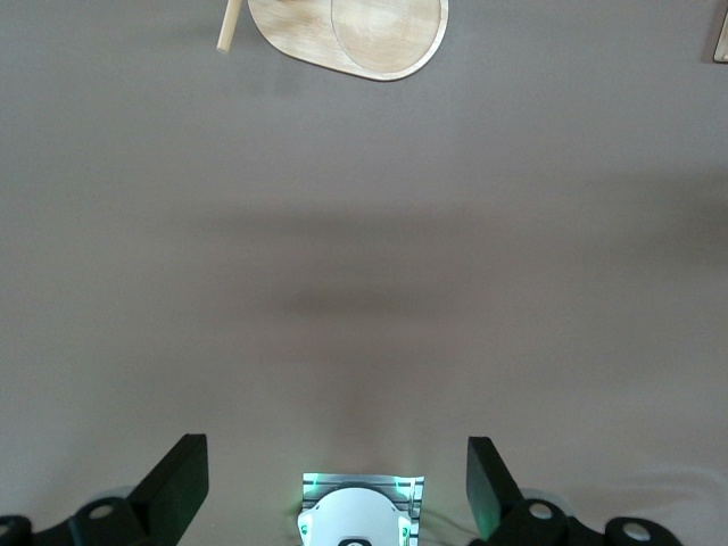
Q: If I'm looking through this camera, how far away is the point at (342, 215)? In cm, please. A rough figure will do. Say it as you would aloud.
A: Fifty-five centimetres.
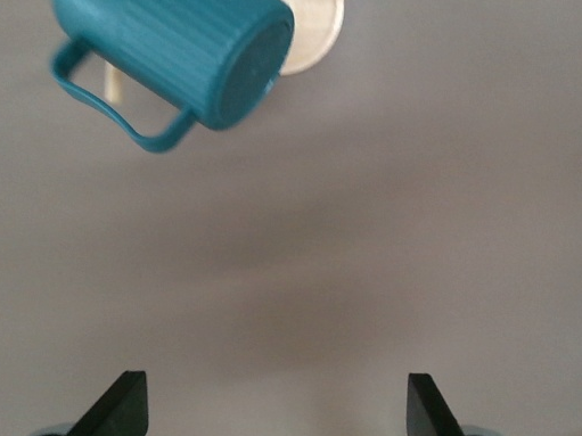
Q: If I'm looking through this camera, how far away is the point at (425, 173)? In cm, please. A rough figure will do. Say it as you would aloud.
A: Fifty-one centimetres.
